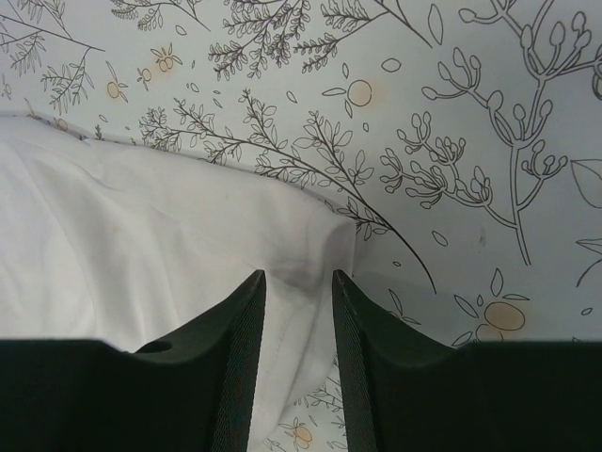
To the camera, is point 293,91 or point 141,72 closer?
point 293,91

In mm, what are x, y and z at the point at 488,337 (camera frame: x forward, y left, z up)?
(135, -69, -40)

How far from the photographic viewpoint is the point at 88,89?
198 mm

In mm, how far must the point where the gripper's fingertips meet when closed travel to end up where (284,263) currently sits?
26

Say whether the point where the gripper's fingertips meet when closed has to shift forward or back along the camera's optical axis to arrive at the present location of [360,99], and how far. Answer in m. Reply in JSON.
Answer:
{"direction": "back", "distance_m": 0.019}

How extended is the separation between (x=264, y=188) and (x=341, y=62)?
6.0 centimetres

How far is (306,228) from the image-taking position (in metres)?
0.160

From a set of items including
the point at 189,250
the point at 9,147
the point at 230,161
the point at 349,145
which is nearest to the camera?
the point at 349,145

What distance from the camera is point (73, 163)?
0.227 m

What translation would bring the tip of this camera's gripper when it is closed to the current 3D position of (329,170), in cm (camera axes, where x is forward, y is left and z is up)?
(-0.4, -1.2, 4.2)

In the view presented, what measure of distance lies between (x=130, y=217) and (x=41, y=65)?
10.1 cm

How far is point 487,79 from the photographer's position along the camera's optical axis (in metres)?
0.110

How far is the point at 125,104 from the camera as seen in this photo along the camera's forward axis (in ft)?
0.617

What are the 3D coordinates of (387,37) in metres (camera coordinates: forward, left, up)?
(0.120, -0.028, 0.063)

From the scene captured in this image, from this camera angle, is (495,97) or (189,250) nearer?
(495,97)

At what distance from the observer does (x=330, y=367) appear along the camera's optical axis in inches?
7.04

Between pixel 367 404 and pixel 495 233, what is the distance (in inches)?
3.24

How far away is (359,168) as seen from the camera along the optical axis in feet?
0.455

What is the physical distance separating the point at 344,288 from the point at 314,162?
54 millimetres

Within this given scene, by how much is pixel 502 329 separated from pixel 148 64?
18.8cm

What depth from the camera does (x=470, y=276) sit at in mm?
131

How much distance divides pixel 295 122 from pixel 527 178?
3.27 inches

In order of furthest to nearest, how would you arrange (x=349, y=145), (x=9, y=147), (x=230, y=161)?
(x=9, y=147) → (x=230, y=161) → (x=349, y=145)

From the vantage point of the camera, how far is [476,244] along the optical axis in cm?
12.7

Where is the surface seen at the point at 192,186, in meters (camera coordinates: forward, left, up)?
(0.184, 0.054, 0.021)

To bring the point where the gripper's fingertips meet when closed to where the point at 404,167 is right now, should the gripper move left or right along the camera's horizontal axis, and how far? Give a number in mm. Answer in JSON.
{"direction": "right", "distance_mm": 38}
